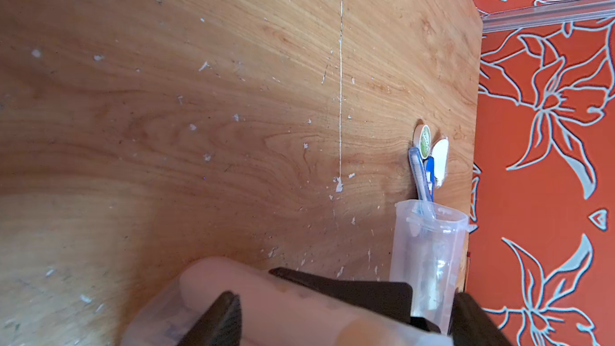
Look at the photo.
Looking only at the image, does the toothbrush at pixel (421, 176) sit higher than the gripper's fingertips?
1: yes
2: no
1
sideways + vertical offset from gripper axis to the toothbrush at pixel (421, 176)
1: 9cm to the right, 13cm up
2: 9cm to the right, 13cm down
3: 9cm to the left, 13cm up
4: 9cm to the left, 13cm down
2
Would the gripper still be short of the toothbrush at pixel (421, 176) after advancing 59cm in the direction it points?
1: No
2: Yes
1
